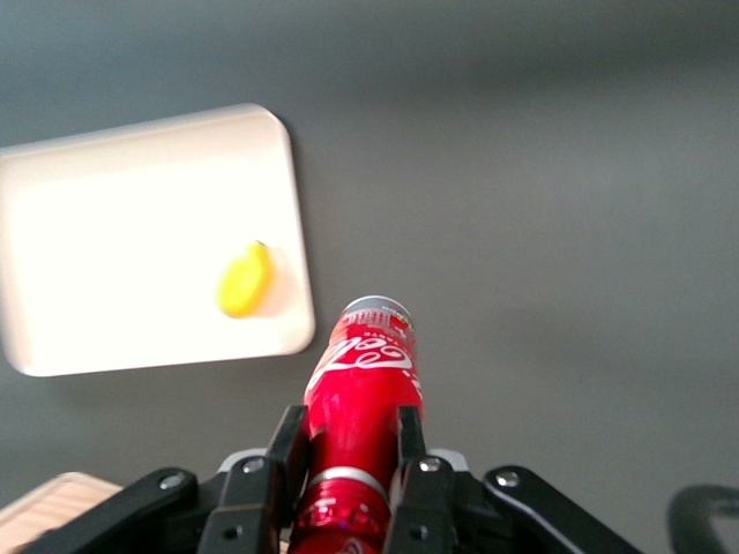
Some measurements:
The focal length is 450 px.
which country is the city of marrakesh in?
morocco
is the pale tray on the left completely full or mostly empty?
mostly empty
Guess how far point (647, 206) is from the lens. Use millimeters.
Roughly 444 millimetres from the viewpoint.
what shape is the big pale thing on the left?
it's a rectangle with rounded corners.
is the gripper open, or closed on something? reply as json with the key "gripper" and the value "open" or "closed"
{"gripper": "closed"}
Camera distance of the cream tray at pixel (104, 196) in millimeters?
Depth: 508 millimetres.
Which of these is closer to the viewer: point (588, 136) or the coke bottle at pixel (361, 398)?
I'd say the coke bottle at pixel (361, 398).
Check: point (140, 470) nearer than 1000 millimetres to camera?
yes
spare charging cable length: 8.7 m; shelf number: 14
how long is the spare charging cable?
8.7 m
